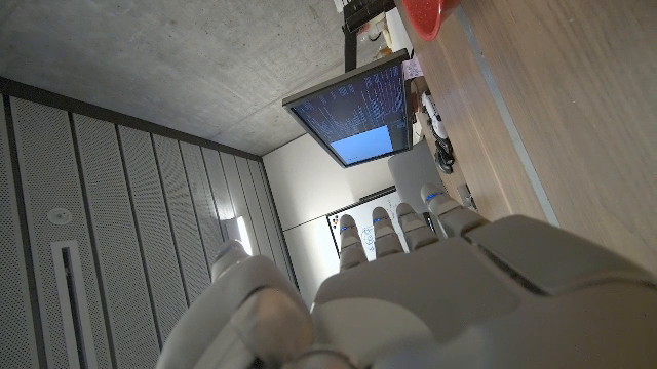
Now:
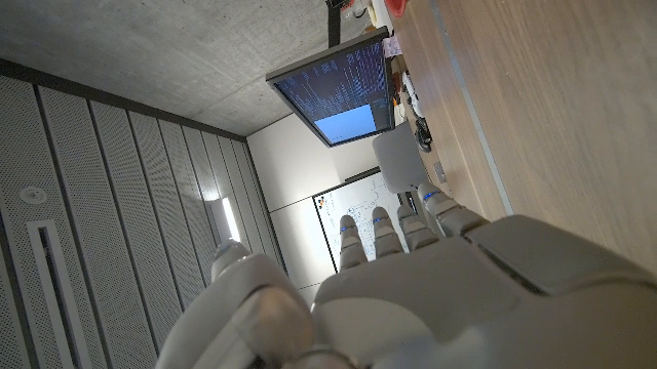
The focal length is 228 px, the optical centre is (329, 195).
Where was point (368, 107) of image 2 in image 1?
[385, 128]
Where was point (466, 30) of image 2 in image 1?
[511, 51]
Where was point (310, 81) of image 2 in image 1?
[327, 104]
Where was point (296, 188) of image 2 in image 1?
[310, 206]
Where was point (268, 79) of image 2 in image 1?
[285, 103]
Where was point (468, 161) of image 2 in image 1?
[508, 193]
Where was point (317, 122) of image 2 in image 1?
[333, 144]
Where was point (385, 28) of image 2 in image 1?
[405, 50]
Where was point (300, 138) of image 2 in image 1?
[314, 157]
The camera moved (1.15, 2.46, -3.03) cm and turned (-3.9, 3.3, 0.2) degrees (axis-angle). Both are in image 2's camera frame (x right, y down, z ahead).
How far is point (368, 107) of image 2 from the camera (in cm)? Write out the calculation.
Same point in image 1: (385, 128)
Lens distortion: small
With the camera's turn undone = (385, 128) rotated by (3.9, -3.3, -0.2) degrees = (372, 112)
Parallax in y = 112 - 107 = 5 px, too small to triangulate
Depth: about 93.4 cm
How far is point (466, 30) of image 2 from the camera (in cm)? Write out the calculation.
Same point in image 1: (511, 51)
Lens distortion: small, but non-square pixels can throw off triangulation
Depth: about 24.9 cm
